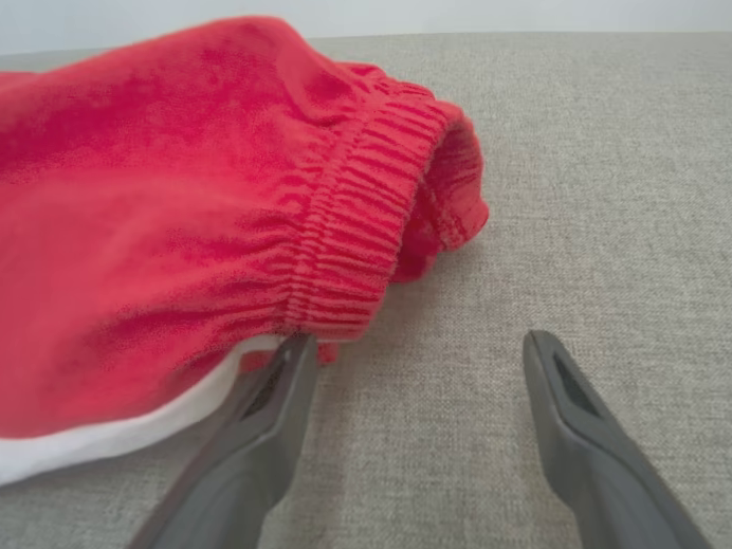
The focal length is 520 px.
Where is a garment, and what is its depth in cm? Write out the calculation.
Position in the image: (72, 233)
Endpoints: (53, 71), (149, 442)
Span in pixels = sqrt((149 - 53)^2 + (442 - 71)^2) = 383 px
Physical span: about 8.8 cm
Distance = focal length * physical span / span in pixels = 520 * 8.8 / 383 = 11.9 cm
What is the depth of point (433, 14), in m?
0.51
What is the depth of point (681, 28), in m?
0.49
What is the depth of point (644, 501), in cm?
7.1
